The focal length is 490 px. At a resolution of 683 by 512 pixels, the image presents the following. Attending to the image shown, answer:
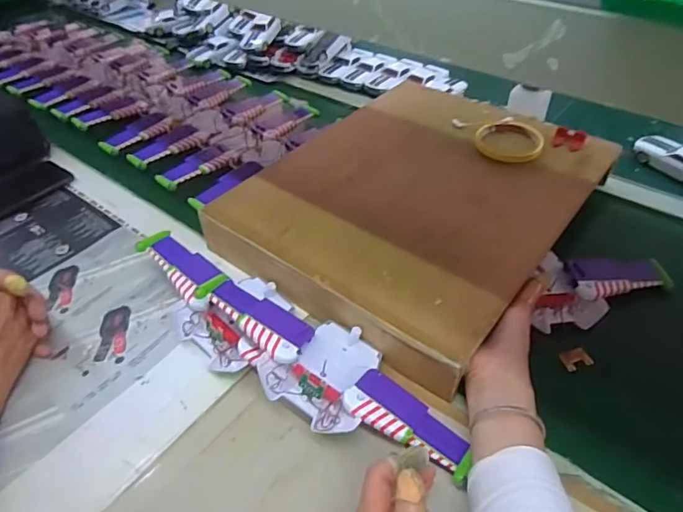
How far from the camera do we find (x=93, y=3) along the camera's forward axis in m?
1.317

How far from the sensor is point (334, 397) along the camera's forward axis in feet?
1.431

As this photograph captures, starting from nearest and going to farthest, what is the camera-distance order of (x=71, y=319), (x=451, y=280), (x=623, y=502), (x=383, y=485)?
(x=383, y=485) → (x=623, y=502) → (x=451, y=280) → (x=71, y=319)

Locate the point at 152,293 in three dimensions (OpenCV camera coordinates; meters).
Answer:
(-0.220, 0.044, 0.564)

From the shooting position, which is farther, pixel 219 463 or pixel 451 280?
pixel 451 280

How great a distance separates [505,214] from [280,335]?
0.296 metres

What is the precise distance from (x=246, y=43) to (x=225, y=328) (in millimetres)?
728

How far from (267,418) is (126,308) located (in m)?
0.222

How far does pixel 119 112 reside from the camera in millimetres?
842

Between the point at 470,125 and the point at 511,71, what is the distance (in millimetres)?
456

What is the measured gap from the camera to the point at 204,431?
0.446 m

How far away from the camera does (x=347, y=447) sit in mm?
425

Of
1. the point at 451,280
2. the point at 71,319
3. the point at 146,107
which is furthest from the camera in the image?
the point at 146,107

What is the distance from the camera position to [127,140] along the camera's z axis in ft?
2.564

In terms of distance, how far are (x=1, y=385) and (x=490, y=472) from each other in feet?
1.460

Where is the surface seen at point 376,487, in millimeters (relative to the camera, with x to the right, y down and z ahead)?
(25, 163, 341)

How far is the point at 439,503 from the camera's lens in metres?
0.386

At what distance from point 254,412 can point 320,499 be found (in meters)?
0.102

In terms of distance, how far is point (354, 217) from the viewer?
55.5cm

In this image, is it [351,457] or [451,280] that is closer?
[351,457]

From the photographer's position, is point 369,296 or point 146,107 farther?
point 146,107

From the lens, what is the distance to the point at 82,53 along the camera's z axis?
1.037 meters

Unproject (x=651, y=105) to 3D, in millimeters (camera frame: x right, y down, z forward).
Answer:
(535, -260, 837)
